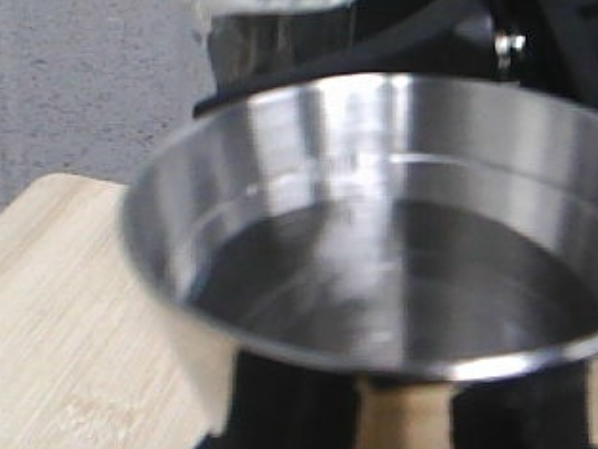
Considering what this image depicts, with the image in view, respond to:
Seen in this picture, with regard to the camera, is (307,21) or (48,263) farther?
(48,263)

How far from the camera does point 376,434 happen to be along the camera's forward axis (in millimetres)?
69

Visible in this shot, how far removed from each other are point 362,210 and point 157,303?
3.7cm

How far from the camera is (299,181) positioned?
10.2cm

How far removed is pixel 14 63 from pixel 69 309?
0.680ft

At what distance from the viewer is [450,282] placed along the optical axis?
0.342 feet

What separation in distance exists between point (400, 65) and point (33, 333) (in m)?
0.127

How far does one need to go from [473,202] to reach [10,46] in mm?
401

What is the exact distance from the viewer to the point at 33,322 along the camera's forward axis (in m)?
0.270

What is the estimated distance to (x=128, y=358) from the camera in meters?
0.259

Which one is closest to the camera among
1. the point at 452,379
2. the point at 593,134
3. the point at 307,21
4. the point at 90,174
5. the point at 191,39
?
the point at 452,379

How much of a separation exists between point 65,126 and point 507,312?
32.5 cm

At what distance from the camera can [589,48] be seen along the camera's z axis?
199 millimetres

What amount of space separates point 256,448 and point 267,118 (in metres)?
0.035

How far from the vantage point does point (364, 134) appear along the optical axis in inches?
3.99

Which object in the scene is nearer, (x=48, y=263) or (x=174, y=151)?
(x=174, y=151)

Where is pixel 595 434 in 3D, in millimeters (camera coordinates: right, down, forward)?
(26, 18, 81)

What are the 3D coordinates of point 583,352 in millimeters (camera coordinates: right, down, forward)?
(21, 9, 67)

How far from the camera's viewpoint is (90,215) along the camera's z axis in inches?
12.35

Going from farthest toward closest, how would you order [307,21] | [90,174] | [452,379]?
[90,174]
[307,21]
[452,379]

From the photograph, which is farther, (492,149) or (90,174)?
(90,174)

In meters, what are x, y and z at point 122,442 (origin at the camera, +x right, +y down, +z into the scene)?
(-0.042, 0.052, 0.235)

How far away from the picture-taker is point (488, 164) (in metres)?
0.099
